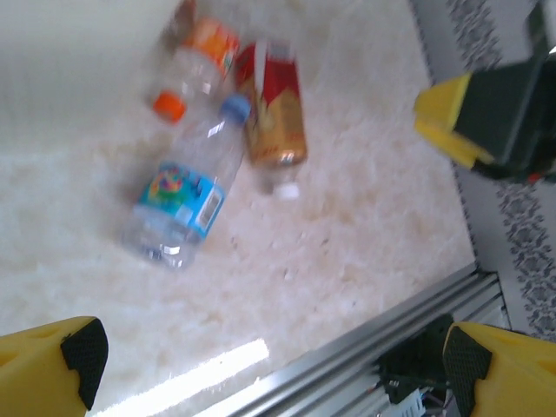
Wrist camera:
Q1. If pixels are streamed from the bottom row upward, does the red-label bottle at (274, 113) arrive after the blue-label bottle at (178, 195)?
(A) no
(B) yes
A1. B

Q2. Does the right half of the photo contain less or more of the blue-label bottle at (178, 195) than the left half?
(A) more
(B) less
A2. B

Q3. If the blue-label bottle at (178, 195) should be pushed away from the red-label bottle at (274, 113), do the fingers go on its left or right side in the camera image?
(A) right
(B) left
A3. A

